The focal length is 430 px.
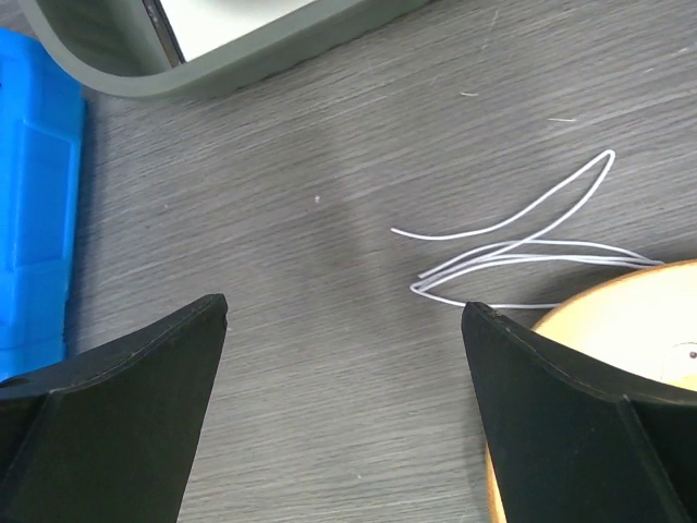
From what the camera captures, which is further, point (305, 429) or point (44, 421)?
point (305, 429)

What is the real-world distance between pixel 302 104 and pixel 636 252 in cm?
18.6

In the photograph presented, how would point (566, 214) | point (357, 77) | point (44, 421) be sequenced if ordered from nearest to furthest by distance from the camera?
point (44, 421) < point (566, 214) < point (357, 77)

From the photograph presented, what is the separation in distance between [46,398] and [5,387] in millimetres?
13

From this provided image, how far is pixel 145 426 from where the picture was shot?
9.3cm

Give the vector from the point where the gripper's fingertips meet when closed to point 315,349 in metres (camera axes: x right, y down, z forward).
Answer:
(-0.017, 0.031, 0.089)

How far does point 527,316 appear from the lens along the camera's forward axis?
21.6 centimetres

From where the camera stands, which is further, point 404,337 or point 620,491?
point 404,337

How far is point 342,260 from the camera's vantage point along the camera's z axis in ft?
0.764

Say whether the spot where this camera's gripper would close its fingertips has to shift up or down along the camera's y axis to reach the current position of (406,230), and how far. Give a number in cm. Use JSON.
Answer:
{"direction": "up", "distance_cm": 3.4}

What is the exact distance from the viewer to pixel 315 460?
0.242m

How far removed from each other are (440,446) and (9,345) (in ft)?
0.741

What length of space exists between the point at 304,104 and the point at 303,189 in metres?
0.046

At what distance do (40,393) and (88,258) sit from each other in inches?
9.01

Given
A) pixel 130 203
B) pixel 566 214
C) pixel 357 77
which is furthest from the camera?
pixel 130 203

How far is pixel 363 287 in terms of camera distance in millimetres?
231

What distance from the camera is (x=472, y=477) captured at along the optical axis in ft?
0.740

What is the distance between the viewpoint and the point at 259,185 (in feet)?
0.785

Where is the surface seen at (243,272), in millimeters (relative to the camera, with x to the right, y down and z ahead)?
(-61, 7, 244)

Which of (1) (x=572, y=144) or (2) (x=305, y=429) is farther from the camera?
(2) (x=305, y=429)

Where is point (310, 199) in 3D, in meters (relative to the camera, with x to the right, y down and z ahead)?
(-0.022, -0.034, 0.234)

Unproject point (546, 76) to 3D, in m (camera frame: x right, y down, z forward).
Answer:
(0.097, -0.091, 0.209)

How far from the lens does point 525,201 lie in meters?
0.214

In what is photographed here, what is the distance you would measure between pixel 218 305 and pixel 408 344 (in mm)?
118

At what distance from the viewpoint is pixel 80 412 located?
0.070m

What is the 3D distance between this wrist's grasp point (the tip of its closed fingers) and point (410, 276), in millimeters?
85

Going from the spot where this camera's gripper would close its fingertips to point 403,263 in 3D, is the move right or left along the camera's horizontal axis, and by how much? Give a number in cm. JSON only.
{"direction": "right", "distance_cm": 3.1}
